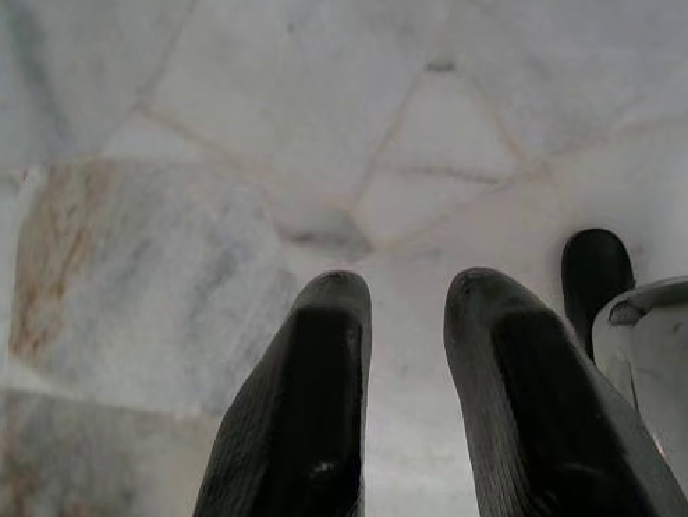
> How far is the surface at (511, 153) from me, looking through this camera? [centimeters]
Maybe 65.3cm.
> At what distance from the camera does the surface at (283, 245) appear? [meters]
It's roughly 0.723m from the lens.
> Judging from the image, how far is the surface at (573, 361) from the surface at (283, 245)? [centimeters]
It comes to 66.6cm.
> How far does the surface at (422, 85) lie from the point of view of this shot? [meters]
I'd estimate 0.681m.
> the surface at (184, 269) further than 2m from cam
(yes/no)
no
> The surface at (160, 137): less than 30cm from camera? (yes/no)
no
